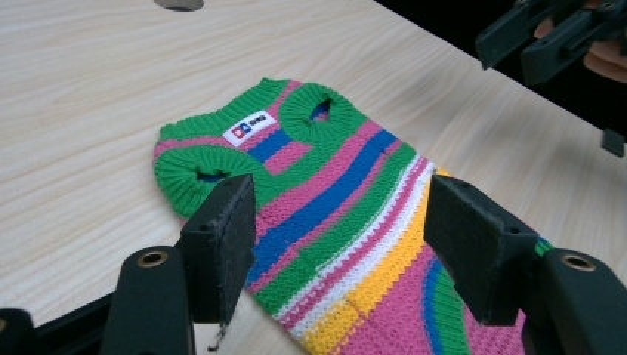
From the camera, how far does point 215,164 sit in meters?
0.20

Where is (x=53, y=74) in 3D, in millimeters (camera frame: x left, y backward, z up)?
(186, -228, 74)

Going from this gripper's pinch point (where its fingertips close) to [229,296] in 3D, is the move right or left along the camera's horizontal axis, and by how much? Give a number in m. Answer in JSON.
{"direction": "left", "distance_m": 0.030}

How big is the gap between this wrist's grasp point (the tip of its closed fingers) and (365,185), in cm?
10.7

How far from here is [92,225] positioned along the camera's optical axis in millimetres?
167

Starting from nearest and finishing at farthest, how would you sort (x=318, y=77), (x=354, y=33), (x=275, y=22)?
1. (x=318, y=77)
2. (x=275, y=22)
3. (x=354, y=33)

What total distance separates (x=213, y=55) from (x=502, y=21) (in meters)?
0.23

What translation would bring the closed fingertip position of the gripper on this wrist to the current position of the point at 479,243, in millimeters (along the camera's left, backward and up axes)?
(-31, 36, -8)

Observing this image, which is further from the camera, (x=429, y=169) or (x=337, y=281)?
(x=429, y=169)

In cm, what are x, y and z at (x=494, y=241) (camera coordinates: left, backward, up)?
(-4.1, -7.2, -1.4)

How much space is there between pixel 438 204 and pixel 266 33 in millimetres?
294

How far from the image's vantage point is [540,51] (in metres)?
0.18

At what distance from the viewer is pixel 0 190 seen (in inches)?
6.62

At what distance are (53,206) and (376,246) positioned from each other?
0.583 feet

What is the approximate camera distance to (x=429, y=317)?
168 millimetres

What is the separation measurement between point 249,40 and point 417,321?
0.925ft

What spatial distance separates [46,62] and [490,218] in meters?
0.30

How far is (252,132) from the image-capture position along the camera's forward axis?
22.0 centimetres

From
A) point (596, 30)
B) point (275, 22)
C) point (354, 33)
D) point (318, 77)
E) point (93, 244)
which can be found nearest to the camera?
point (93, 244)

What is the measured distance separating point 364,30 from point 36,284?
1.245 ft

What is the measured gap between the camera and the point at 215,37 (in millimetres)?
305

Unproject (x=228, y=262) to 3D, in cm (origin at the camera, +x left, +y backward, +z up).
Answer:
(2.1, -7.8, -2.0)

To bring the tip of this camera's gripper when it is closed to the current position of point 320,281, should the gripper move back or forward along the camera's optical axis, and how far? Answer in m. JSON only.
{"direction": "forward", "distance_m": 0.053}

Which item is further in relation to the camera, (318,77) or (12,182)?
(318,77)

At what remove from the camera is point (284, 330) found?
15.6cm

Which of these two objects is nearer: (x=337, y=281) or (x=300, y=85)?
(x=337, y=281)

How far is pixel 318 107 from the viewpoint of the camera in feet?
0.86
